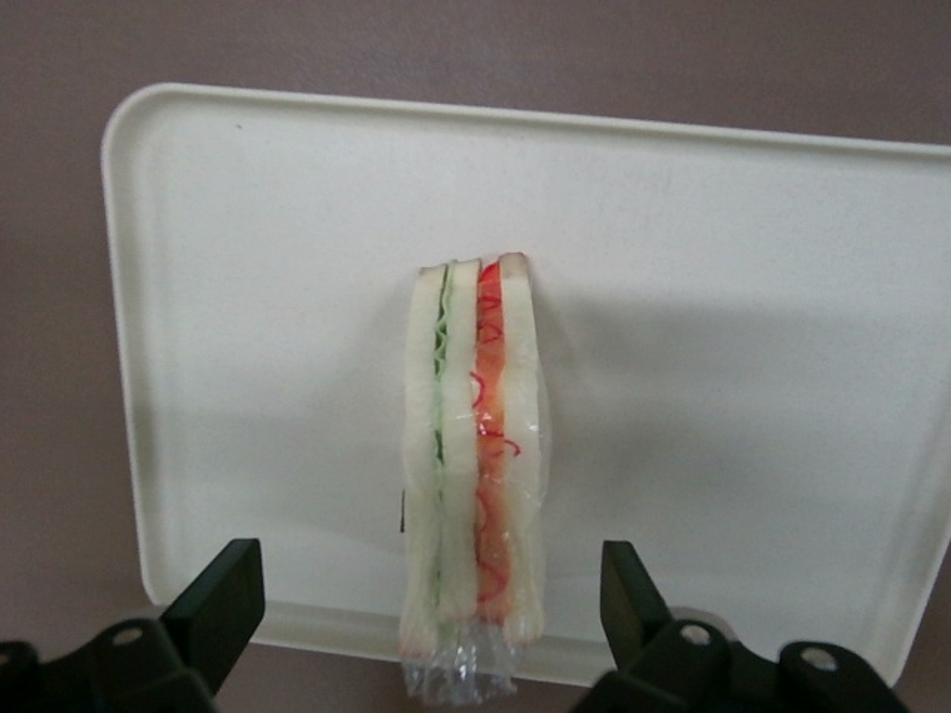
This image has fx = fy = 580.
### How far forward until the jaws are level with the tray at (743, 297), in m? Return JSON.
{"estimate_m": 0.089}

